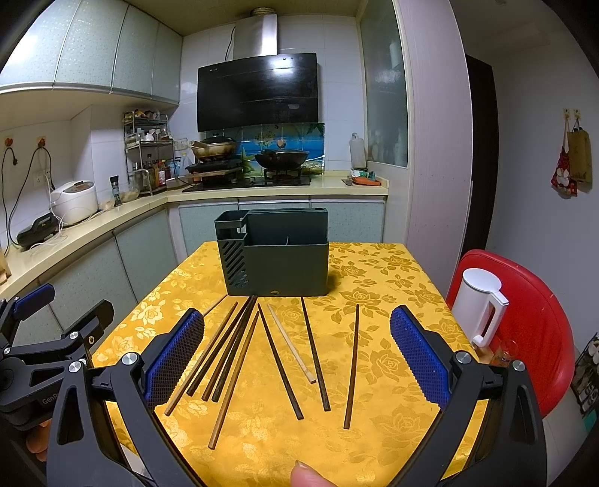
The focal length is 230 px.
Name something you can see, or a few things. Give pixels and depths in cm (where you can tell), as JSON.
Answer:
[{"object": "white kettle", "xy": [483, 303], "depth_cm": 45.7}, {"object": "holder", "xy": [277, 254], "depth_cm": 42.2}, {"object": "red stool", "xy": [535, 329]}]

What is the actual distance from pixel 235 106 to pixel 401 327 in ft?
5.330

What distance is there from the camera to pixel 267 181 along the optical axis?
1271mm

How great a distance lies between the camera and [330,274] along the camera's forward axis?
1.760 feet

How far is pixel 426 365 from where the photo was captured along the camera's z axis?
0.070 meters

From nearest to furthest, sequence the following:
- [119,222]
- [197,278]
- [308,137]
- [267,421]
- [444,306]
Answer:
[267,421] → [444,306] → [197,278] → [119,222] → [308,137]

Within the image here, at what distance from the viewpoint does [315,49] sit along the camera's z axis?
4.005 feet

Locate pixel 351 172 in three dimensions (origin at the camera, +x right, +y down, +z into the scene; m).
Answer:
(0.369, -0.499, 1.477)

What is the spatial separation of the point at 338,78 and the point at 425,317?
1.625m

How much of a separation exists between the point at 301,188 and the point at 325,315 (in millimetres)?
799

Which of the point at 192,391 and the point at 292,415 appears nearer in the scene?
the point at 292,415

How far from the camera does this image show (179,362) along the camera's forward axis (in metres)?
0.081

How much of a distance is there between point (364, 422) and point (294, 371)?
4.84 inches

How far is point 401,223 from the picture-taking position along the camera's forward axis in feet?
2.965

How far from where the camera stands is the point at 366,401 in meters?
0.234

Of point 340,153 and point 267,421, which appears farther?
point 340,153

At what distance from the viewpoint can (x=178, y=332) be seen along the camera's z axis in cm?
8.6

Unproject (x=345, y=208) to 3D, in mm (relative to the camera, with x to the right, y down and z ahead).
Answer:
(240, -185, 1114)
